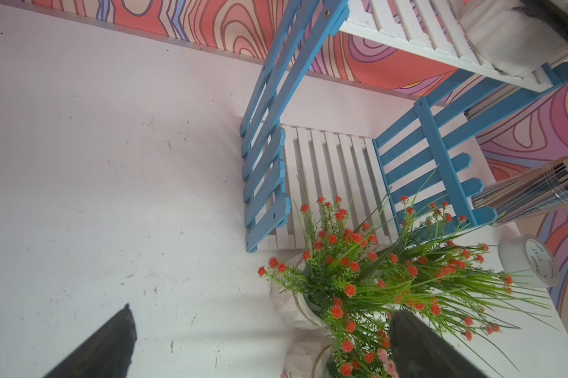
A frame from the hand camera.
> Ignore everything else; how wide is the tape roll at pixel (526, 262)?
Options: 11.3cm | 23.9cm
11.3cm
